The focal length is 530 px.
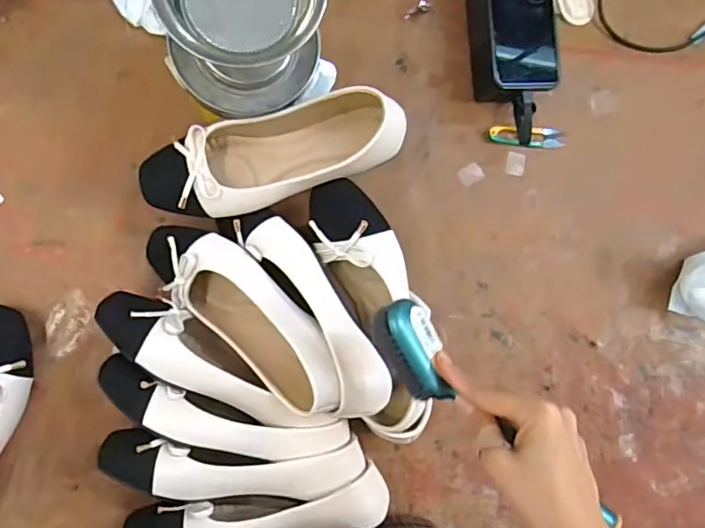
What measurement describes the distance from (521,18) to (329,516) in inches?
21.82

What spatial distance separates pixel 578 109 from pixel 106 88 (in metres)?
0.550

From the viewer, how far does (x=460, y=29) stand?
627 mm

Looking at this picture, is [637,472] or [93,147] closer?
[93,147]

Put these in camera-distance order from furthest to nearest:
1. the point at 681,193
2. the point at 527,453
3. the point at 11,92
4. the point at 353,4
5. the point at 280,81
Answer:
the point at 681,193
the point at 353,4
the point at 11,92
the point at 280,81
the point at 527,453

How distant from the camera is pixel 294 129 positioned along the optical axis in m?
0.509

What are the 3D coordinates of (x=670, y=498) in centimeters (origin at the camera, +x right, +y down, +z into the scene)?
(38.0, 28.0, 65.7)

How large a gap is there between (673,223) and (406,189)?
1.165ft

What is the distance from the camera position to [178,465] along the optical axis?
0.495 m

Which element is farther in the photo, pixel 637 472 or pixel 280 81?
pixel 637 472

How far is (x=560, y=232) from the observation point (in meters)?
0.653

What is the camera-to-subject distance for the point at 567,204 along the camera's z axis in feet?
2.156

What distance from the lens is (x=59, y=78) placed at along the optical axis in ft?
1.818

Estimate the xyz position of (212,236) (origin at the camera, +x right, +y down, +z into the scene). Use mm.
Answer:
(-138, -28, 524)

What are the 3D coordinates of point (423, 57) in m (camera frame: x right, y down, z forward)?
(0.082, -0.241, 0.620)

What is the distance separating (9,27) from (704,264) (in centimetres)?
81.2

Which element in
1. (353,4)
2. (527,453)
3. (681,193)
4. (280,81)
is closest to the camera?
(527,453)

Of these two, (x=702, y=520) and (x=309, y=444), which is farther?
(x=702, y=520)

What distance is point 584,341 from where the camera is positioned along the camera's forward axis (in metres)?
0.657

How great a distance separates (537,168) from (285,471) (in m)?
0.449

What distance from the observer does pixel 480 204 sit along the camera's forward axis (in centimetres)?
63.6

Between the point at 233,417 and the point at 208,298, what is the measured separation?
0.128 meters

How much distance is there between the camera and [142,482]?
1.611 feet
